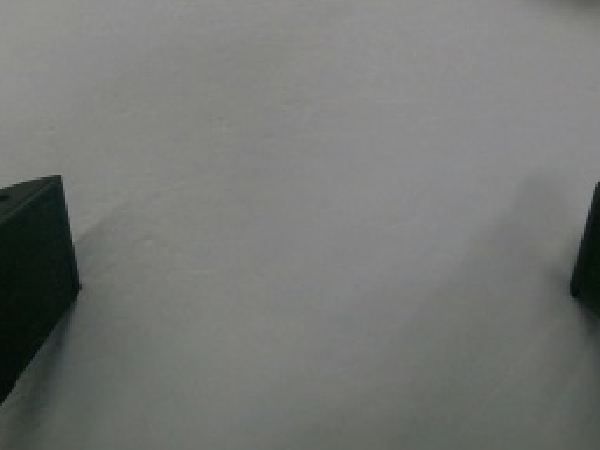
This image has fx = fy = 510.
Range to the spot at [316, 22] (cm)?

Somewhere near 12 centimeters.

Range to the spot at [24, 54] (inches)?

It's roughly 5 inches from the lens.

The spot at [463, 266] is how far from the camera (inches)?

It's 4 inches away.

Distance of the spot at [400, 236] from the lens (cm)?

The spot at [400, 236] sits about 10 centimeters away.

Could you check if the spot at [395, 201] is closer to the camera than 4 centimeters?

Nope

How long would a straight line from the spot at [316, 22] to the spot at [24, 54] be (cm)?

Somewhere around 7 centimeters.

